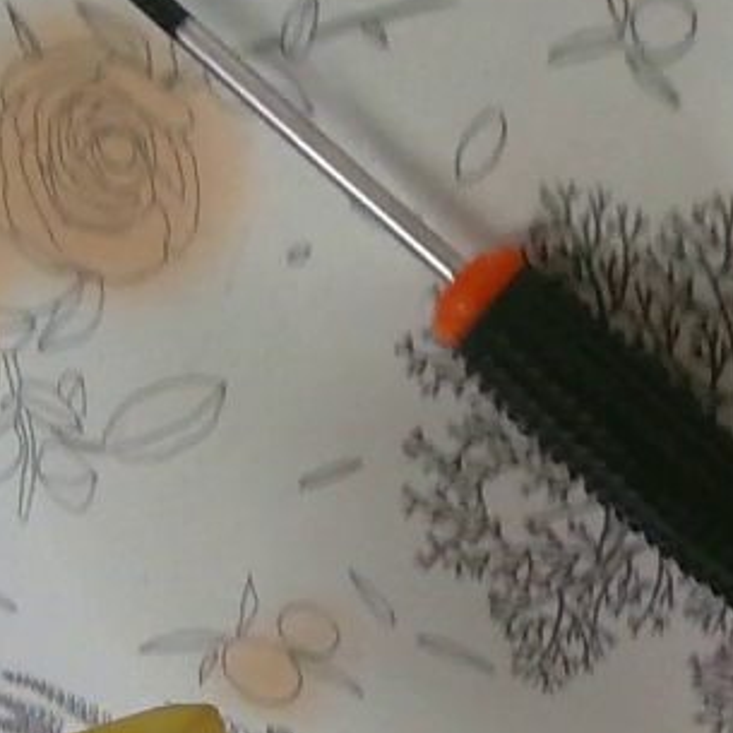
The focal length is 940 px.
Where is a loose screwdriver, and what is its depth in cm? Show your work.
Position in the image: (659, 462)
Edges: (500, 405), (587, 308)
Size in pixels = sqrt((587 - 500)^2 + (405 - 308)^2) = 130 px
Actual size: about 1.3 cm
Depth = focal length * actual size / size in pixels = 940 * 1.3 / 130 = 9.4 cm
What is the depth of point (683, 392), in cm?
9.2
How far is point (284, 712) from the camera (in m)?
0.126
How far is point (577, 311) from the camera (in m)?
0.089
